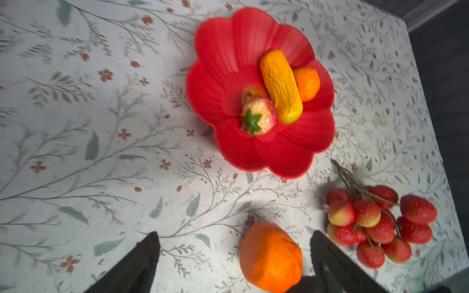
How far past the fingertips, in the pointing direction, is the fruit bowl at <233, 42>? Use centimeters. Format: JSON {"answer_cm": 24.8}
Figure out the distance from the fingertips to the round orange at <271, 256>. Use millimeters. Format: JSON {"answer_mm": 118}
